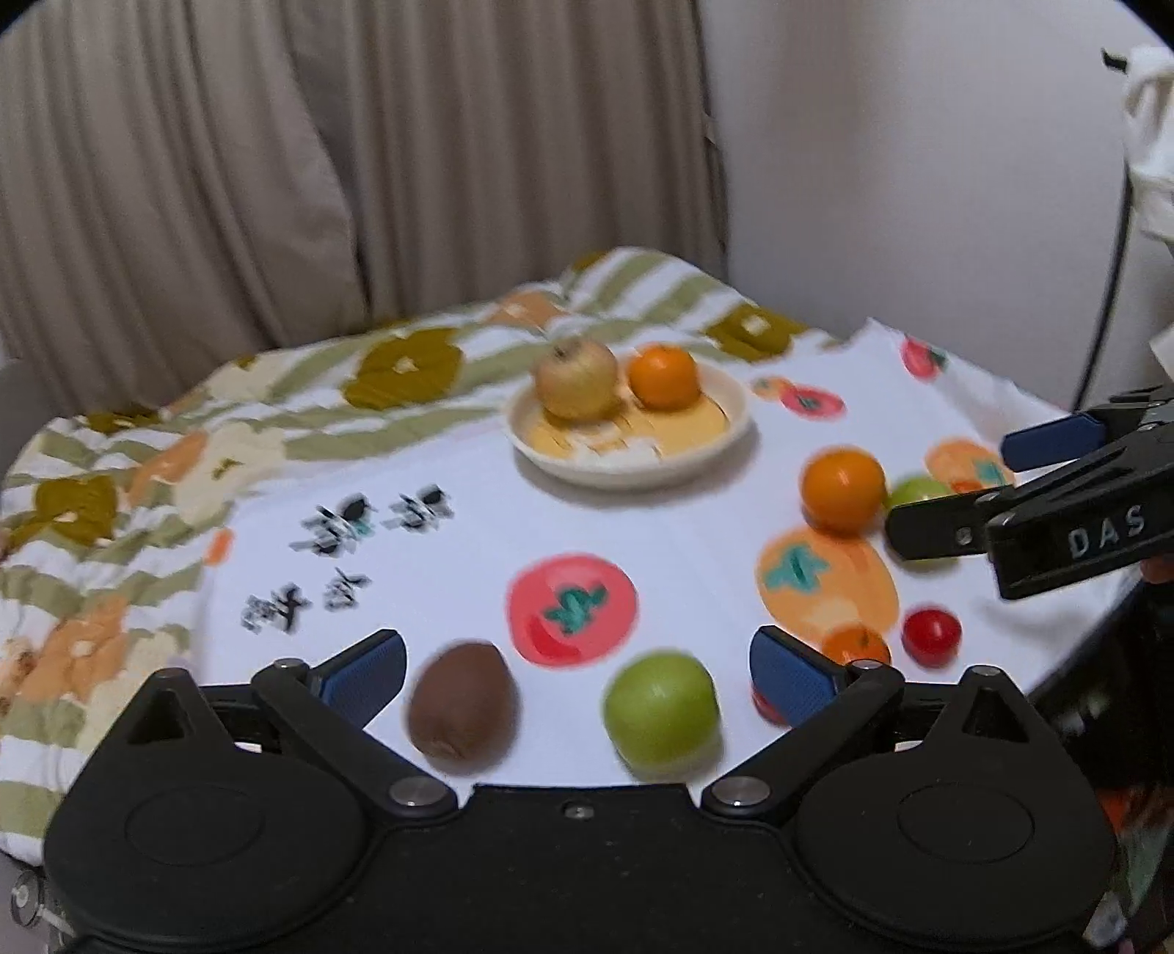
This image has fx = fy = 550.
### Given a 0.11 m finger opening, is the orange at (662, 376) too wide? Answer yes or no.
No.

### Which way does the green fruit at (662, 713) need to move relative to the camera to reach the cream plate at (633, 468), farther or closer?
Farther.

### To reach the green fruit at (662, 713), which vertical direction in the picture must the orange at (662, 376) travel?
Down.

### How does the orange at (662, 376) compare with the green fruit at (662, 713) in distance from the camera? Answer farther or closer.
Farther.

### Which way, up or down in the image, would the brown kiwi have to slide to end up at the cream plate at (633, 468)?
Up.

